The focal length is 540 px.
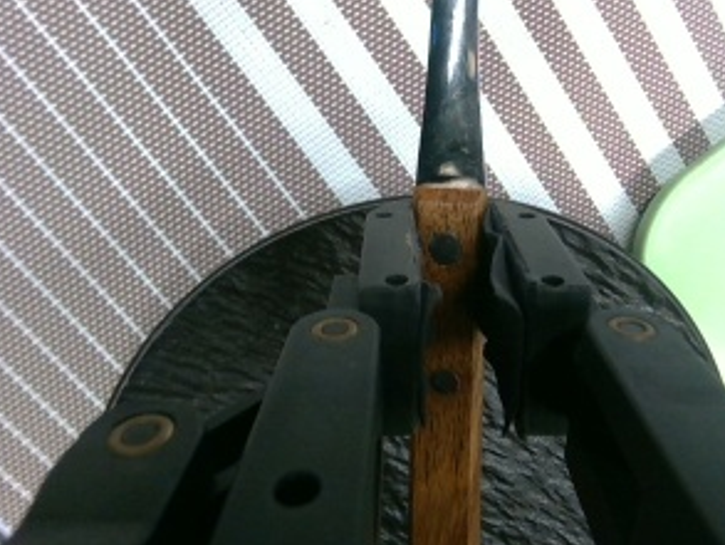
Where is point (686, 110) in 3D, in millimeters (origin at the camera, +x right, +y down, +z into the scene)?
(110, -55, 171)

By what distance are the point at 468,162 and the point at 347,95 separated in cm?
7.8

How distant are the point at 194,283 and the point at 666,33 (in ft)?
0.567

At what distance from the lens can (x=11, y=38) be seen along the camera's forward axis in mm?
160

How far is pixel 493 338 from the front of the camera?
0.088 m

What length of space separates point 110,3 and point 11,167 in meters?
0.055

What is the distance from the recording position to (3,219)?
16.8 centimetres

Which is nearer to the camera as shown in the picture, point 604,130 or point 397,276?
point 397,276

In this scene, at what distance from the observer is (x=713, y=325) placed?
0.597 feet

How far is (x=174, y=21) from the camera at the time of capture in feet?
0.526

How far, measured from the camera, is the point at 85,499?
5.4 cm

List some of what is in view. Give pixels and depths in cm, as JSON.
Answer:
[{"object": "fork", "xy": [444, 298], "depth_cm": 9.8}]

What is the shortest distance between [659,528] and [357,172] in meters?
0.135

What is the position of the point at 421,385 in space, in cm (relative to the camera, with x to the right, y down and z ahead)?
(0.9, 1.7, 8.2)

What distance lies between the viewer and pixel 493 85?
16.7cm

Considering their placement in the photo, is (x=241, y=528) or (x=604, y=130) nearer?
(x=241, y=528)

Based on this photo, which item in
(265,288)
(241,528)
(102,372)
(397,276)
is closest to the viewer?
(241,528)

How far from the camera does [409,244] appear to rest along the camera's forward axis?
90mm
